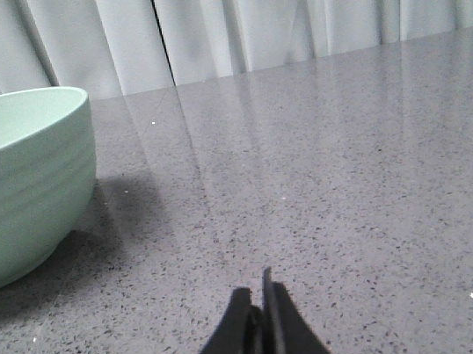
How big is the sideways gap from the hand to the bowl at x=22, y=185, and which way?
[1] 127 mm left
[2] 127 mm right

[1] 127 mm left

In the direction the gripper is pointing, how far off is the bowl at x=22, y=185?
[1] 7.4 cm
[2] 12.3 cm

[2] 12.3 cm

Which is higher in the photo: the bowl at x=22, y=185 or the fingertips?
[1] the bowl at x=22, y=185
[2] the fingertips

[1] the bowl at x=22, y=185

